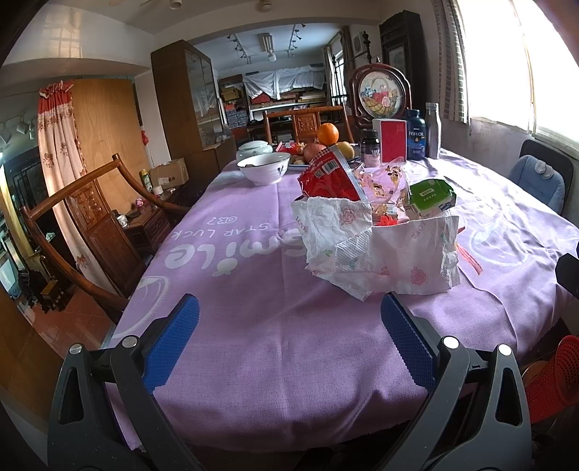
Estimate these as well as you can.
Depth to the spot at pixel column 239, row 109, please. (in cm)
The depth is 470.7 cm.

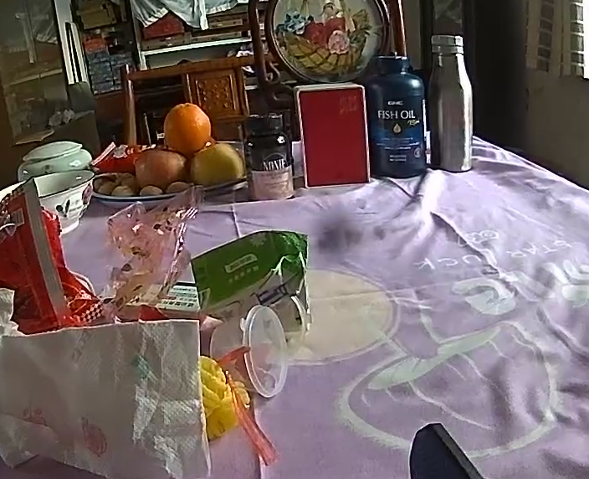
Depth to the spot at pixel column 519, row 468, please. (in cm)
The depth is 22.7 cm.

